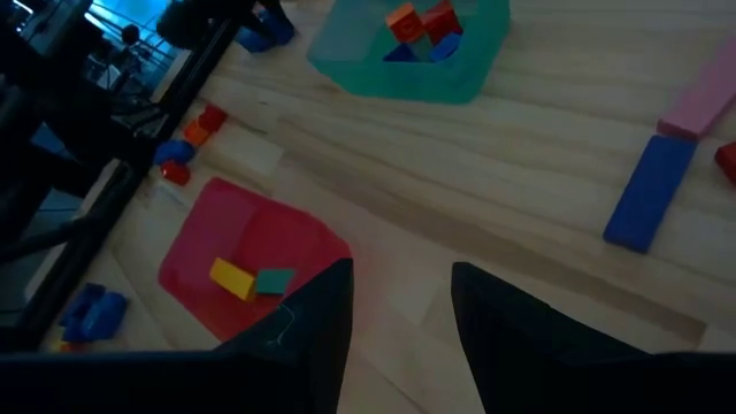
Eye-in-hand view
Fingers up or down in cam image for the orange block @ 403,21	Up
required lateral move for the pink bar @ 688,121	Right
vertical aim offset for the pink bar @ 688,121, gripper frame	25 mm up
the blue block @ 656,179 left/right of gripper	Right
